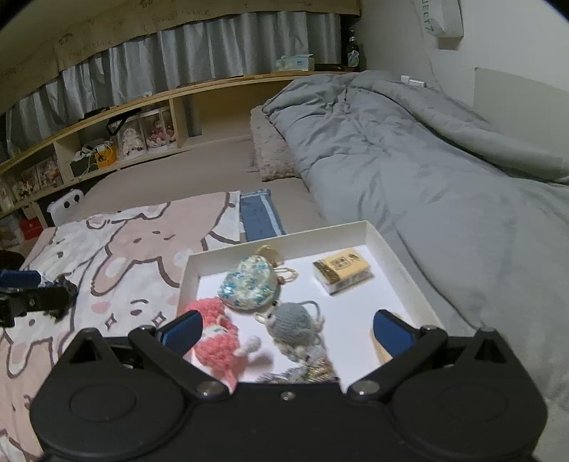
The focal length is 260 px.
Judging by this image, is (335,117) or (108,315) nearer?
(108,315)

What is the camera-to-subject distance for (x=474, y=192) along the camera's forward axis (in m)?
0.336

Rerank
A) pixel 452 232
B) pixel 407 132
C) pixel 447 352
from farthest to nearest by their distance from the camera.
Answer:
pixel 407 132 → pixel 452 232 → pixel 447 352

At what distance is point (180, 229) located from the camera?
0.579 meters

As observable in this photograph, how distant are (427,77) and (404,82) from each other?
0.233 metres

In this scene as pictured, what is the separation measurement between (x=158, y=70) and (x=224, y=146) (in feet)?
2.247

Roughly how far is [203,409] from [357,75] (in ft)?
3.565

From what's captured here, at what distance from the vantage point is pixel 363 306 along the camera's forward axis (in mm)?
361

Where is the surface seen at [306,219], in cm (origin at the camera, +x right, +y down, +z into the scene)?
(3.7, -6.1, 61.6)

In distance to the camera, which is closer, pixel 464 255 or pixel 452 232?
pixel 464 255

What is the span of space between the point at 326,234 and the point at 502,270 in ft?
0.943

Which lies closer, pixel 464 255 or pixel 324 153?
pixel 464 255

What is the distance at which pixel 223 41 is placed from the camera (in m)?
1.058

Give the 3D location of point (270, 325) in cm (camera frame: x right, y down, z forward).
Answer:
(-2.3, 9.4, 30.1)

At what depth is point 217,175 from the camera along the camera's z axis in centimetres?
87.9

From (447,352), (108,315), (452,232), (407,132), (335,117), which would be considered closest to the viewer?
(447,352)

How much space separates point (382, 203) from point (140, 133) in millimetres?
1229

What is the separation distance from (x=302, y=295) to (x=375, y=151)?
402mm

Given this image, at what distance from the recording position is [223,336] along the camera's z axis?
288 millimetres

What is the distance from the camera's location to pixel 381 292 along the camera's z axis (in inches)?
14.77

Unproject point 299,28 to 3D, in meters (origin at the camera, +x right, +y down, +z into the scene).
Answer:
(0.046, -1.172, 1.069)

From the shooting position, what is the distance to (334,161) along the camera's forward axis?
0.612 m

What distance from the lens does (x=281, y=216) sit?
63.1 centimetres
